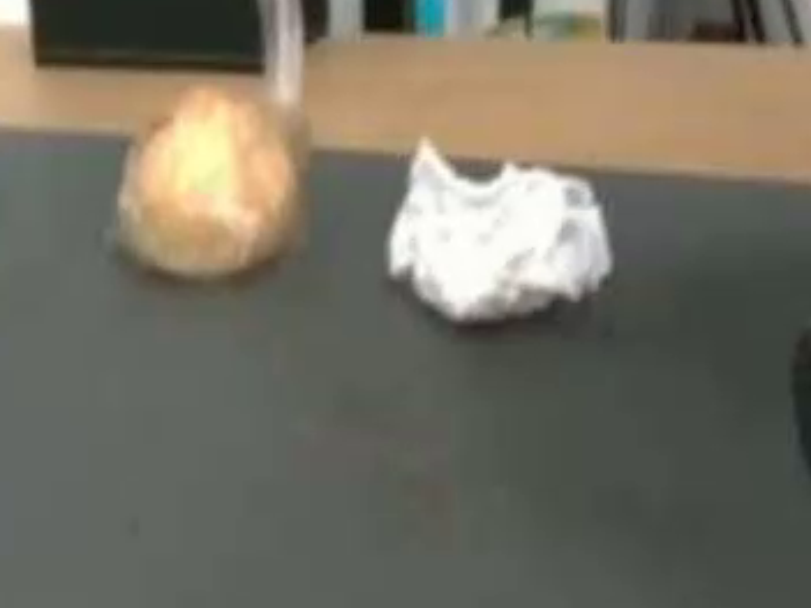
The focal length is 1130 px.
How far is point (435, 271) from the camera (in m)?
0.446
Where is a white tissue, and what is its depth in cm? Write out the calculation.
Pixel: (509, 243)
Opposite edges: (395, 220), (609, 271)
Span in the image = √((609 - 395)² + (271 - 220)²) = 220 px
Actual span ≈ 8.7 cm
Distance = focal length × actual span / span in the image = 1130 × 8.7 / 220 = 44.7 cm
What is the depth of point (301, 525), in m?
0.348
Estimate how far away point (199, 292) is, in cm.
48.4
